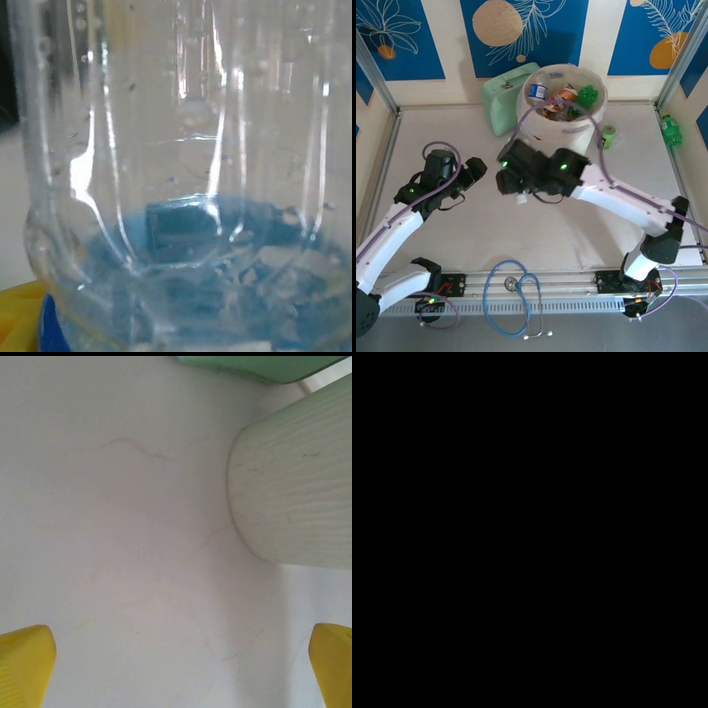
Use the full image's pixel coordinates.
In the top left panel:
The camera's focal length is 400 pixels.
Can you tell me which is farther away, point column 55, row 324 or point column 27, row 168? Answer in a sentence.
Depth comparison of point column 55, row 324 and point column 27, row 168: the farther is point column 27, row 168.

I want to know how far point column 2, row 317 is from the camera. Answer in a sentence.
Point column 2, row 317 lies at roughly 7.7 centimetres from the camera.

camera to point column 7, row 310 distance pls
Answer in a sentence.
The camera sees point column 7, row 310 at a depth of 7.9 centimetres.

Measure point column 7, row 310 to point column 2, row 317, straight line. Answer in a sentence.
The distance of point column 7, row 310 from point column 2, row 317 is about 0.3 centimetres.

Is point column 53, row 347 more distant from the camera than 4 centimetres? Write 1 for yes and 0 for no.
1

